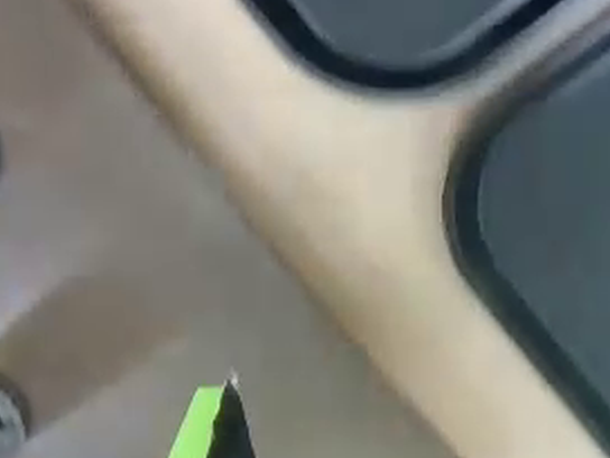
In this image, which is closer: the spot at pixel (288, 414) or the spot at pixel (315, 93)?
The spot at pixel (315, 93).
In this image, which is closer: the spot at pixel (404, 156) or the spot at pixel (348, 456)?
The spot at pixel (404, 156).
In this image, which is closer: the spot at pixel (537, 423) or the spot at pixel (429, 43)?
The spot at pixel (429, 43).
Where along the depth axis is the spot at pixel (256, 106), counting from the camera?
333 mm.
